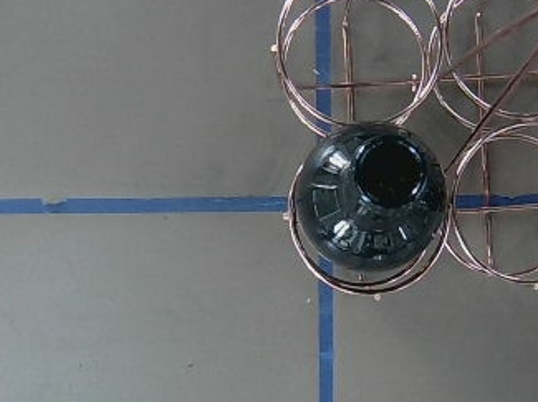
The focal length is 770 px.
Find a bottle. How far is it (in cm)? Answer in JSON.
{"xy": [369, 189], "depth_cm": 26.3}
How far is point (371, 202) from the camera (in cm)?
26.3
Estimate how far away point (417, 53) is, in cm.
51.3
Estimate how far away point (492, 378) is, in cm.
53.1
